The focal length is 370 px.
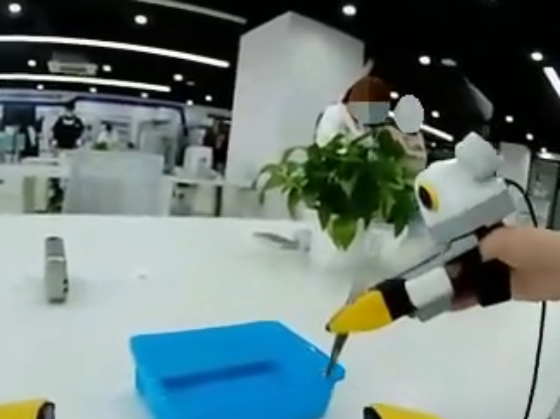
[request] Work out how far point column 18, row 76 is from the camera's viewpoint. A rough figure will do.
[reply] 4.0 m.
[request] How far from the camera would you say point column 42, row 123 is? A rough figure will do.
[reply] 4.2 m.
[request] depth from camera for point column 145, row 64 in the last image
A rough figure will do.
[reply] 4.7 m.
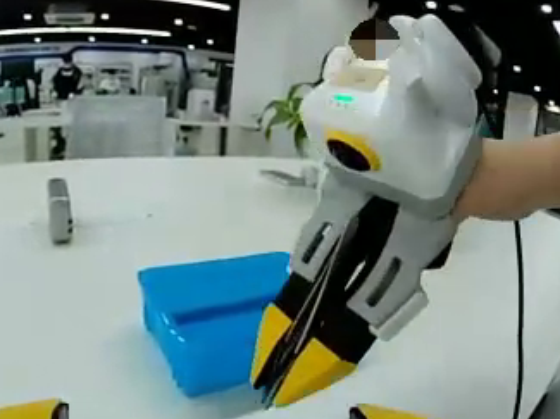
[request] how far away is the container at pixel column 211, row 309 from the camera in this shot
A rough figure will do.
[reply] 0.3 m.
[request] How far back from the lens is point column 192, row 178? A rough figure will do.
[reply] 0.9 m.
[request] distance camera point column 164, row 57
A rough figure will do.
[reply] 4.6 m.
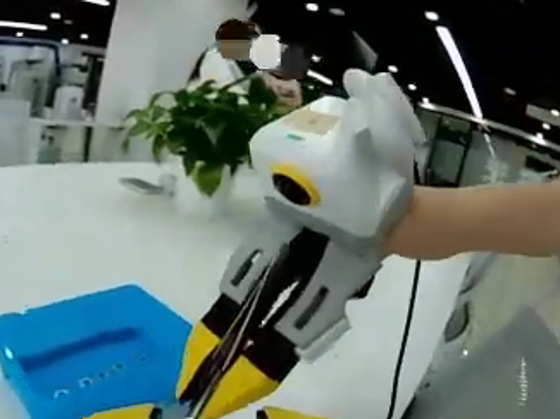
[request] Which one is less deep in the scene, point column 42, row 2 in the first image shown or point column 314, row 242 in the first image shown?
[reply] Point column 314, row 242 in the first image shown.
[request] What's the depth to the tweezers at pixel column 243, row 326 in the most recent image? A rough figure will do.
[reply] 0.2 m.
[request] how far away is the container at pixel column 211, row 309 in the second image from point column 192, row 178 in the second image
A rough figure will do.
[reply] 0.6 m.
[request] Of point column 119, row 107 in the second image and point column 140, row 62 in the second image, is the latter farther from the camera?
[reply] Yes.
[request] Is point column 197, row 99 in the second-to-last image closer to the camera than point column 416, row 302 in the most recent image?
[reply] No.
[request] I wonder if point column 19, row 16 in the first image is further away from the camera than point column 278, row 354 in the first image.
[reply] Yes.
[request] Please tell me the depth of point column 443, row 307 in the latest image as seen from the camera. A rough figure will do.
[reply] 0.6 m.
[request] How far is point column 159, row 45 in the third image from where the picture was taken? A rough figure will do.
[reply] 2.7 m.
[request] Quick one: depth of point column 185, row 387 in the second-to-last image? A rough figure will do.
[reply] 0.2 m.
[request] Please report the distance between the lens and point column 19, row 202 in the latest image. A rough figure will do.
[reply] 0.6 m.
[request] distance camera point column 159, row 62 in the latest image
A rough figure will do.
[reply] 2.8 m.
